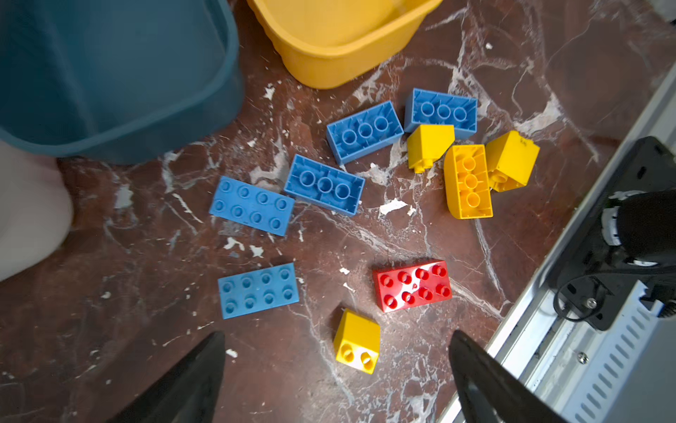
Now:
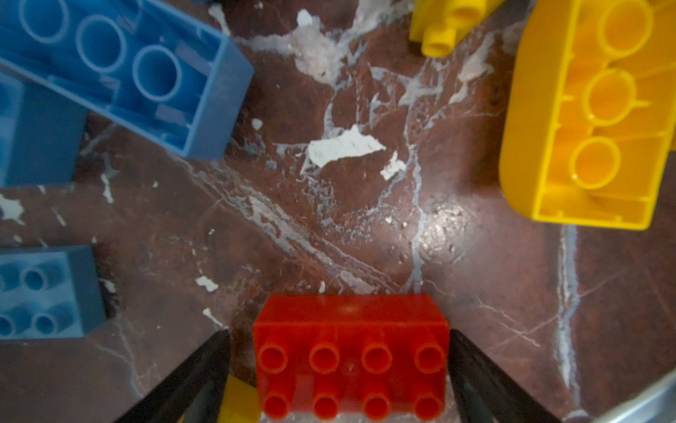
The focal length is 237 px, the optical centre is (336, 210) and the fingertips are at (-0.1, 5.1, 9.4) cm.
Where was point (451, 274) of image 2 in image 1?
[441, 248]
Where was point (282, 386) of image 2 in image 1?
[391, 296]
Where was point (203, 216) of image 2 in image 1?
[341, 241]
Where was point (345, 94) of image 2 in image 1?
[390, 188]
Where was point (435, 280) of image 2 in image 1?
[436, 252]
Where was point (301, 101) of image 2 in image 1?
[375, 192]
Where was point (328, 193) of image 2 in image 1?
[389, 224]
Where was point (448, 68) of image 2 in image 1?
[423, 175]
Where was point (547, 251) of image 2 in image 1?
[473, 233]
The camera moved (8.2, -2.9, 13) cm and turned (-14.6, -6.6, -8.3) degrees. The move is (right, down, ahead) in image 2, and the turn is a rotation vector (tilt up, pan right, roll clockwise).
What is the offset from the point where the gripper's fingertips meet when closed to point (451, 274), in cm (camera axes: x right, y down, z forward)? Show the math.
Same point in image 1: (441, 248)
Lens distortion: small
Without the rotation = (441, 248) rotated by (14.6, 6.6, 8.3) degrees = (471, 205)
Parallax in y = 205 - 274 = -69 px
Pixels from centre = 205 - 210 = -5 px
Depth = (focal length × move down - pixels from centre × move ahead) / parallax = (237 × (-2.9) - (-5) × 13) / (-69) = (-687.3 - (-65)) / (-69) = -622.3 / (-69) = 9.0 cm
Right of the camera = (x - centre x) × depth / focal length = (451 - 336) × 9.0 / 237 = 4.4 cm
Down from the camera = (y - centre y) × depth / focal length = (274 - 210) × 9.0 / 237 = 2.4 cm
From the fingertips = (right, down, depth) - fingertips = (4.4, 2.4, 9.0) - (-0.1, 5.1, 9.4) = (4.5, -2.7, -0.4) cm
Between the fingers? no
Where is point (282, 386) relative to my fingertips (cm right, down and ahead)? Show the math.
Same point in image 1: (391, 296)
Lens distortion: small
Without the rotation = (391, 296) rotated by (14.6, 6.6, 8.3) degrees = (408, 242)
Parallax in y = 242 - 386 = -144 px
Pixels from centre = 242 - 210 = 32 px
Depth = (focal length × move down - pixels from centre × move ahead) / parallax = (237 × (-2.9) - 32 × 13) / (-144) = (-687.3 - 416) / (-144) = -1103.3 / (-144) = 7.7 cm
Right of the camera ≈ -1.7 cm
Down from the camera ≈ 5.3 cm
From the fingertips = (right, down, depth) - fingertips = (-1.7, 5.3, 7.7) - (-0.1, 5.1, 9.4) = (-1.6, 0.2, -1.7) cm
Between the fingers? yes
